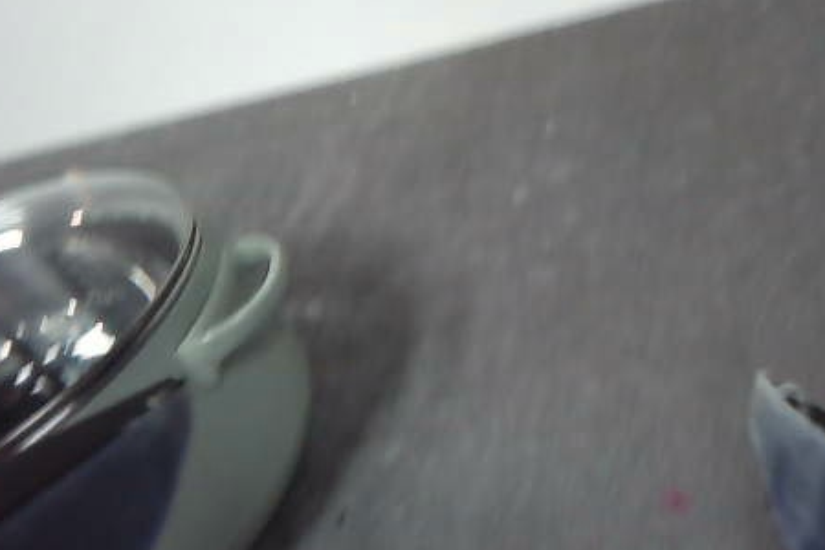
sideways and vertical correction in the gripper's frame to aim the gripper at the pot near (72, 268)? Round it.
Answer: The gripper should go 22 cm to the left and 10 cm down.
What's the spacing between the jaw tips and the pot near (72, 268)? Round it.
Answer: My estimate: 38 cm.
